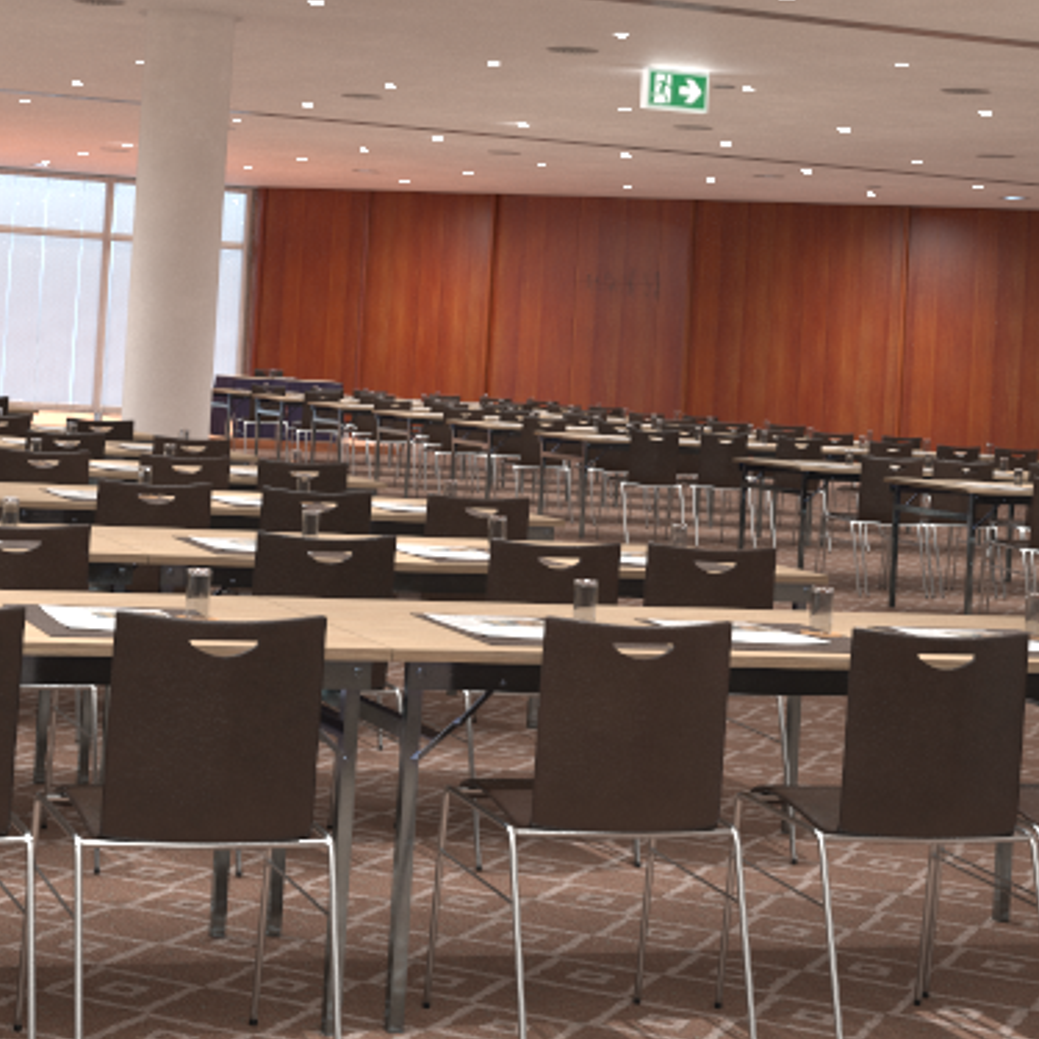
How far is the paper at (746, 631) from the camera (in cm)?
602.1
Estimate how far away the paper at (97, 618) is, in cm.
550.5
